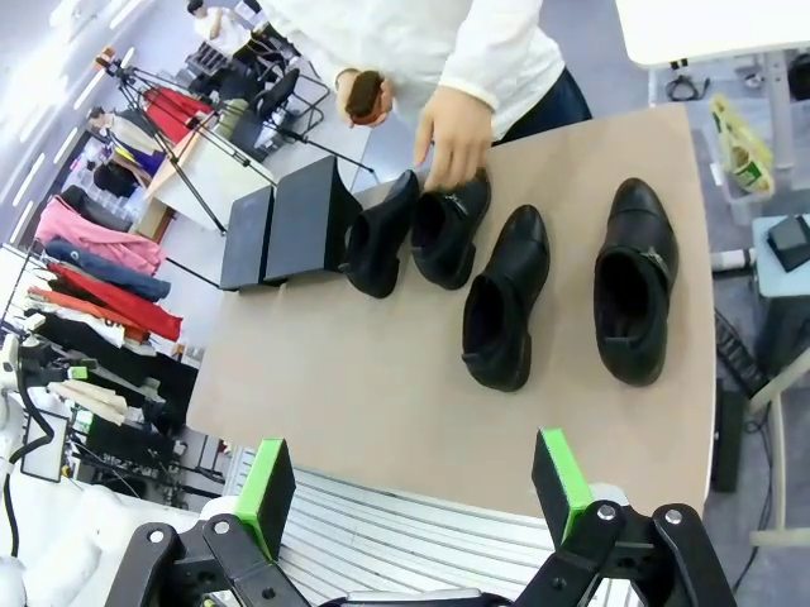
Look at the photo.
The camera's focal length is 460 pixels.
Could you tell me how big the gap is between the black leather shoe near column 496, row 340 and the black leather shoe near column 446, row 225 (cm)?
7.0
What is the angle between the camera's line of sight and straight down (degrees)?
48
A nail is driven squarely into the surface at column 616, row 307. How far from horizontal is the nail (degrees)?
48
